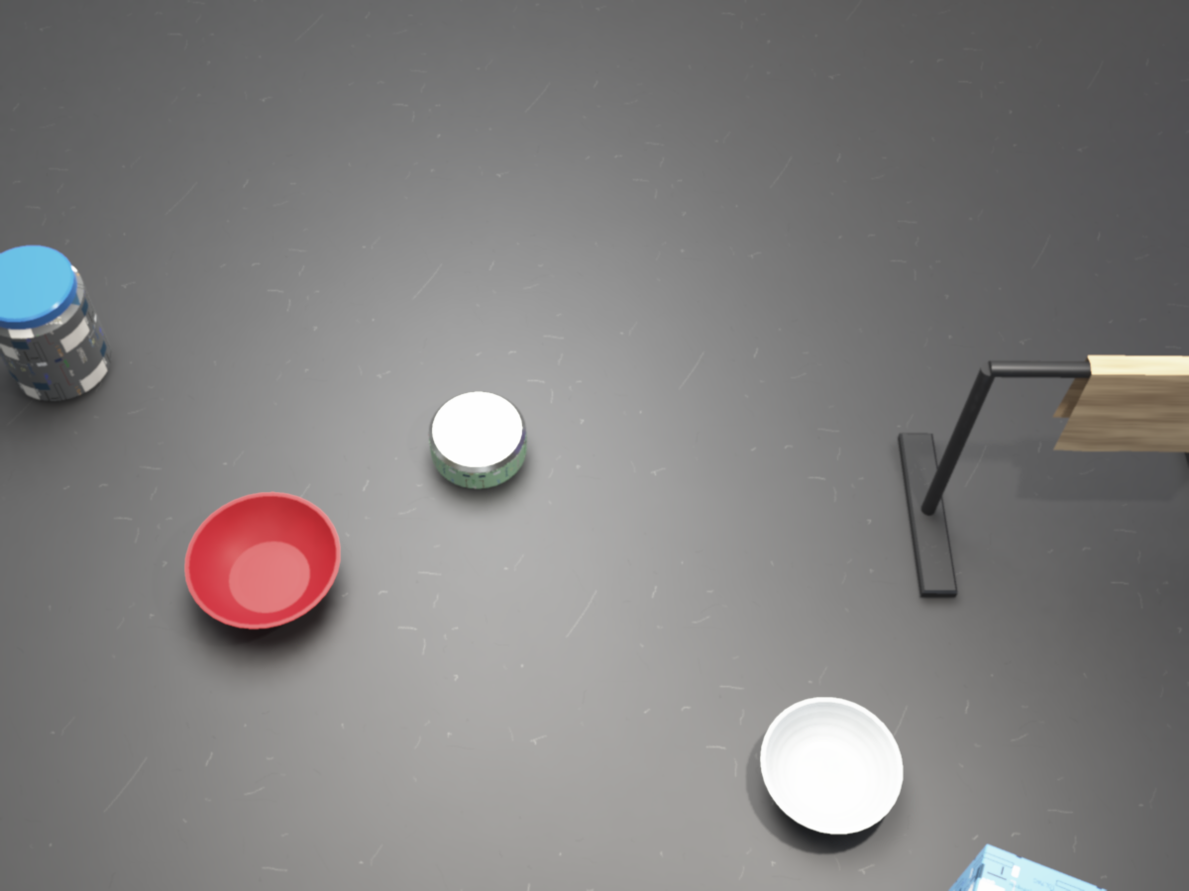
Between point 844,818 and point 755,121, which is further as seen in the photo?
point 755,121

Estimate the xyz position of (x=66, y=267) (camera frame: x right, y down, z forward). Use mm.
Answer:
(-451, -152, 1239)

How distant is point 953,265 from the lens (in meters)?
1.419

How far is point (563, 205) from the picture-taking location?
1449 millimetres

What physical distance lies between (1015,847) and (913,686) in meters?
0.146

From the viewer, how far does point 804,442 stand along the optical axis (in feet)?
4.278

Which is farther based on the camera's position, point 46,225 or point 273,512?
point 46,225

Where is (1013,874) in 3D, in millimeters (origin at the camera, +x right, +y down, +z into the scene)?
(270, 277, 933)

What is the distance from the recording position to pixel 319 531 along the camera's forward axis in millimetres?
1216

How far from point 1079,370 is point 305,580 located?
0.640 m

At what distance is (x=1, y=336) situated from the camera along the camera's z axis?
122.4cm

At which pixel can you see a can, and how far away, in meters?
(478, 440), 1.255 meters

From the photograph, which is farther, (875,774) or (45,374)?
(45,374)

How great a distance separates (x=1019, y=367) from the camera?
1.073m

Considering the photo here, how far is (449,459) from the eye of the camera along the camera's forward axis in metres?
1.244

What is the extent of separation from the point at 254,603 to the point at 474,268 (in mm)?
399

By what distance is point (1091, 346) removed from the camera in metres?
1.369

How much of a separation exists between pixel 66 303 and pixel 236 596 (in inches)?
11.38
